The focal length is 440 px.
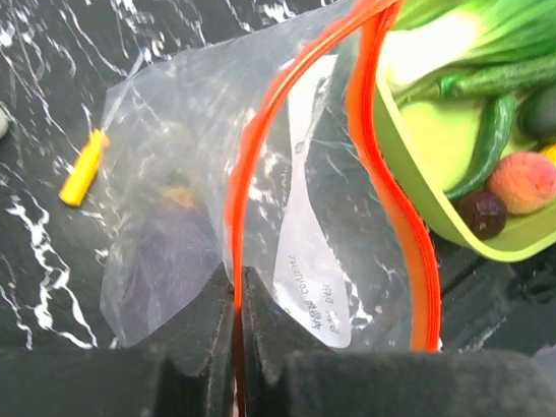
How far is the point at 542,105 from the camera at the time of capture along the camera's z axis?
49.5 centimetres

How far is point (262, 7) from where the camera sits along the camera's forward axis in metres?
0.458

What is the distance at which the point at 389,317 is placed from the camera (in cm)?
45.5

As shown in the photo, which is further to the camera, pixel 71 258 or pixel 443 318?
pixel 443 318

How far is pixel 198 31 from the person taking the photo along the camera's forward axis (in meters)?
0.434

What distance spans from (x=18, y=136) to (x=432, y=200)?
1.229ft

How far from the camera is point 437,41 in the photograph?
45.3cm

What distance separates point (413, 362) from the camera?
34 mm

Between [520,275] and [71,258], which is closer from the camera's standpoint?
[71,258]

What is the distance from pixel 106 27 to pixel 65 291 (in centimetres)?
24.7

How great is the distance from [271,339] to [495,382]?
5.4 centimetres

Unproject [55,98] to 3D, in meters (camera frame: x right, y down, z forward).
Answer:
(-0.202, -0.100, 0.385)

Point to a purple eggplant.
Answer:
(161,257)

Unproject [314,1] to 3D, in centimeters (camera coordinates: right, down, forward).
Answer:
(3.8, -22.0, 47.7)

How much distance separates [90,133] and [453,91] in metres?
0.370

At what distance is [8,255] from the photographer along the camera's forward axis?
0.357 meters

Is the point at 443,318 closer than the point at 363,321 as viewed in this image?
No

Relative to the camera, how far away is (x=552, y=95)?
0.497 metres
